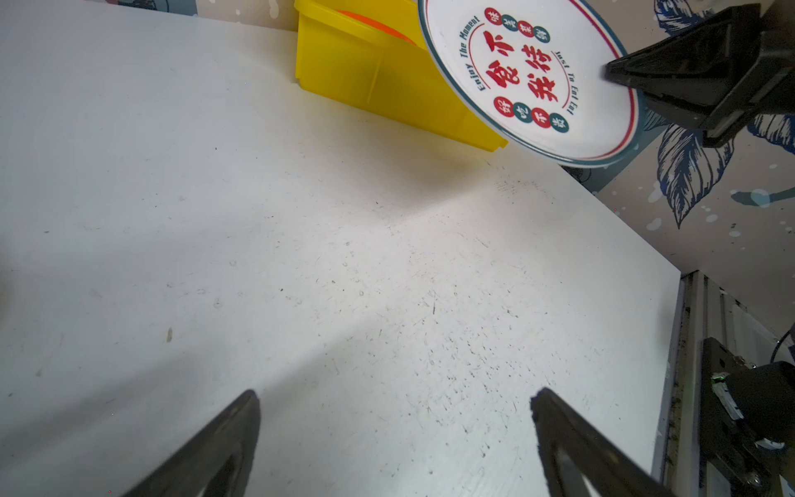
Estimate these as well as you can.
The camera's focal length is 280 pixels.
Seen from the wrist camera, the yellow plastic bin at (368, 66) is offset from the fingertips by 35 millimetres to the left.
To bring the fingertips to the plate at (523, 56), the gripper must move 107 millimetres to the right, 113 millimetres up and 212 millimetres forward.
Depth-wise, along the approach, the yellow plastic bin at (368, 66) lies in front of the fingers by 362 millimetres.
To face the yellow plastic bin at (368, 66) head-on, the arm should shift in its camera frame up.
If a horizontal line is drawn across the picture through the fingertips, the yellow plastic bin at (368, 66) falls above it.
